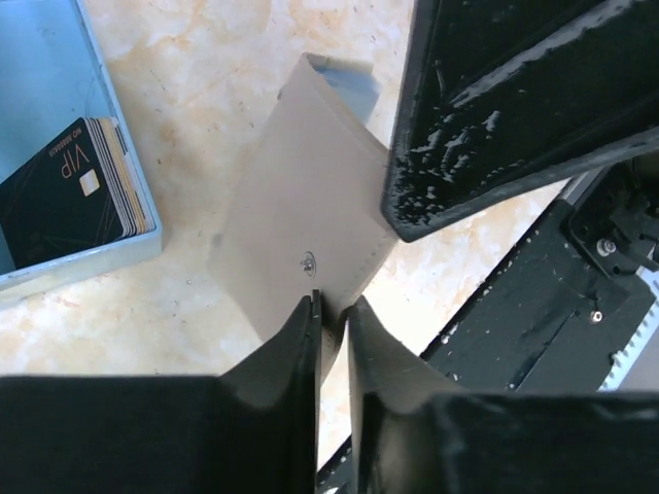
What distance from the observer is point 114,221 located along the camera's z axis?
0.610ft

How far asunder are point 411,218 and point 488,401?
79mm

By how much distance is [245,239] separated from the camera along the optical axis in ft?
0.568

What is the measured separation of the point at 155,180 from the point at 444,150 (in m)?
0.208

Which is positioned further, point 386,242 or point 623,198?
point 623,198

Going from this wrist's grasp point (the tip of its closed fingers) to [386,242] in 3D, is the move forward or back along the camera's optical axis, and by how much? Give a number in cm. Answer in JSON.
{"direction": "back", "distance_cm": 2.8}

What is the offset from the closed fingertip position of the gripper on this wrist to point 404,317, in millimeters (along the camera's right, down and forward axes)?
(47, 27, 143)

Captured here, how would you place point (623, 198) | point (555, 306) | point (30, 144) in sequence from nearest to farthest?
point (30, 144) < point (555, 306) < point (623, 198)

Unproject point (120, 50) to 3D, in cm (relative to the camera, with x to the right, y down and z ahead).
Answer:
(-12.4, -11.7, 26.4)

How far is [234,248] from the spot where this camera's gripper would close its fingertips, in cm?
5.4

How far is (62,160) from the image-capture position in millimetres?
196

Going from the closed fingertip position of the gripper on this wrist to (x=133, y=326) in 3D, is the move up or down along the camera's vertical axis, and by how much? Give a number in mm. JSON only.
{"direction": "down", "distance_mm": 25}

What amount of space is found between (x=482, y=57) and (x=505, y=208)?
26.6 centimetres

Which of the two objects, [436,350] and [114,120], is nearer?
[114,120]

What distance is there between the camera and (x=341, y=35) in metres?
0.308

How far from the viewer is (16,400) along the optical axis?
0.033 meters

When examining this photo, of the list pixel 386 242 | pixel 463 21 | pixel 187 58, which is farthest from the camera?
pixel 187 58

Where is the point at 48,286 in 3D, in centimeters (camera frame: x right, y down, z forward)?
(-13.9, 2.0, 22.0)

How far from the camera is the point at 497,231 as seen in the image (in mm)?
322

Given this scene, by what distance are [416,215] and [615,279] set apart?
30.6 cm

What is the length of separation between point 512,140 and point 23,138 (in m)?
0.255

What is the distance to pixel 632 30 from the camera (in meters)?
0.068

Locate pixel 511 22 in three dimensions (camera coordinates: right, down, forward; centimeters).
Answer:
(3.1, -3.9, 7.6)

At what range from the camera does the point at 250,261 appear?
0.570ft

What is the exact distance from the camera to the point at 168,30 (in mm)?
274

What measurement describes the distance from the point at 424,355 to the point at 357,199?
0.194 meters

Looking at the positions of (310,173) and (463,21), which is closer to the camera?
(463,21)
